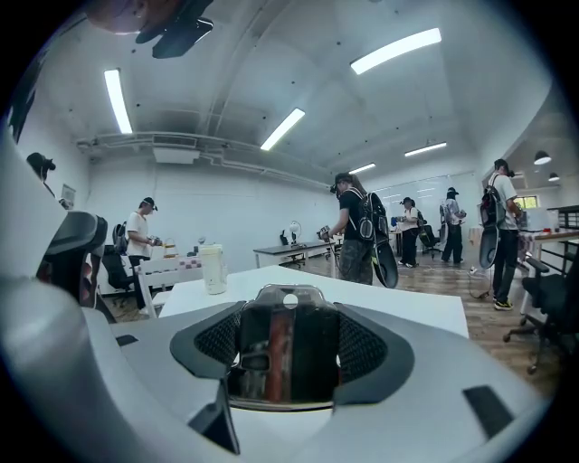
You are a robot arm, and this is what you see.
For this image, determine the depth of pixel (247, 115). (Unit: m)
2.306 metres
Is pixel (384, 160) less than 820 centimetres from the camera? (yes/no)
yes
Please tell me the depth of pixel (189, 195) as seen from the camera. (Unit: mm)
2728 millimetres
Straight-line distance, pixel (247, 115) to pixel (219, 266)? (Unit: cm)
331.3 centimetres
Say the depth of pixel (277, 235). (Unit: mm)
4129 millimetres
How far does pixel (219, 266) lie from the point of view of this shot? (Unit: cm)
45.6 centimetres
